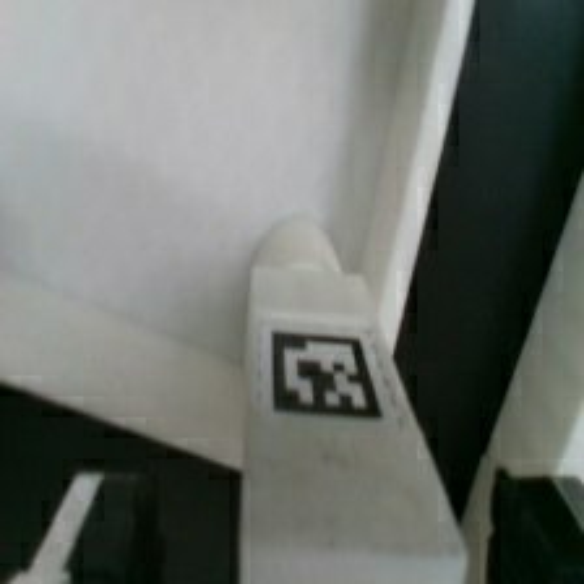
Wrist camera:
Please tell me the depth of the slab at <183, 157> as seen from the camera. 0.135 meters
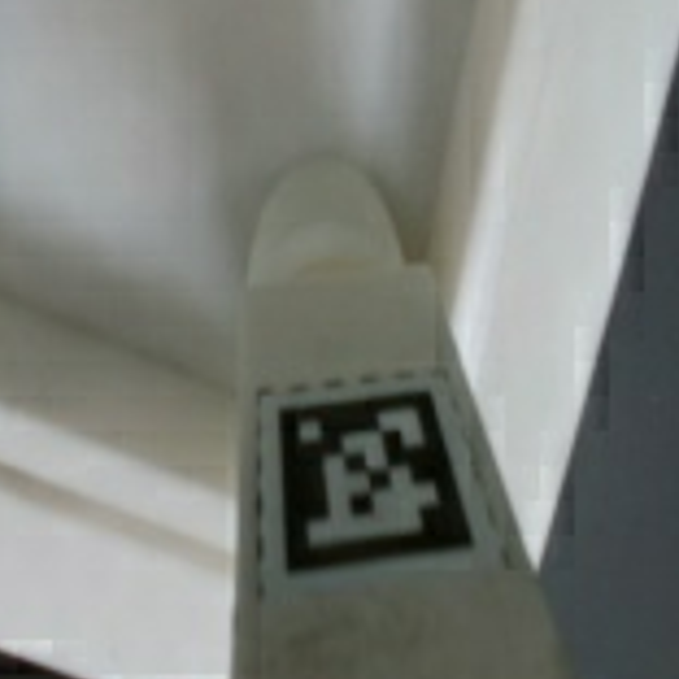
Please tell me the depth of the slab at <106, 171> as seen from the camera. 0.141 meters
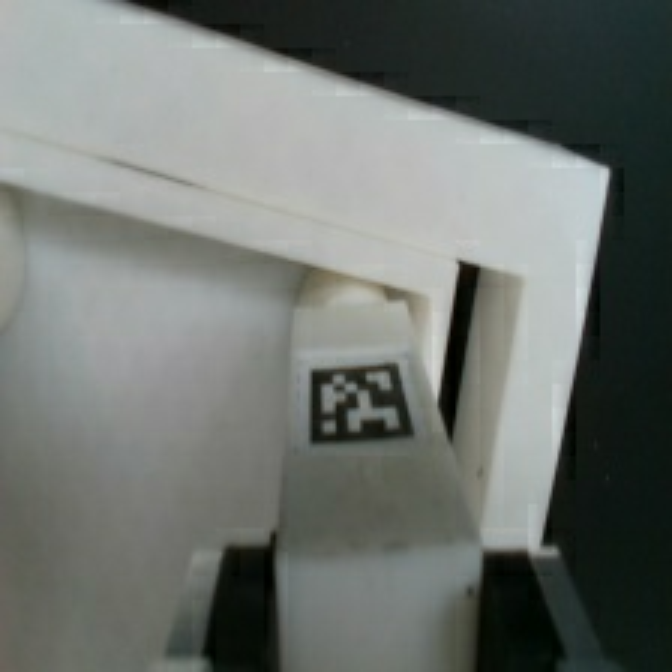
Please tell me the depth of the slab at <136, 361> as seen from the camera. 0.156 meters
